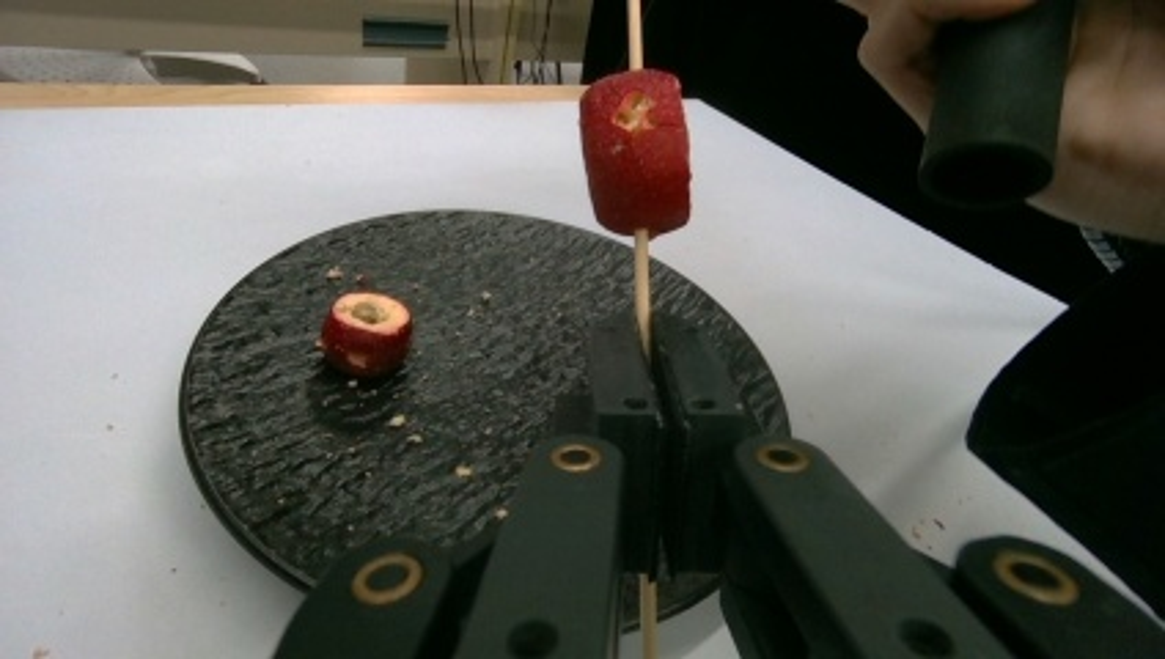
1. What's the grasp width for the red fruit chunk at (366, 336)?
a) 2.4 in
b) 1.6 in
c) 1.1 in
c) 1.1 in
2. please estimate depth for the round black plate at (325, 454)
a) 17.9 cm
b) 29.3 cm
a) 17.9 cm
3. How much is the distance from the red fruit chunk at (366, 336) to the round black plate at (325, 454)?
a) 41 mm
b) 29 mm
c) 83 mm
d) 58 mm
a) 41 mm
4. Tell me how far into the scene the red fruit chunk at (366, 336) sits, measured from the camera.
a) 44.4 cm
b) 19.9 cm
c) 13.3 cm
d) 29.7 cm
b) 19.9 cm
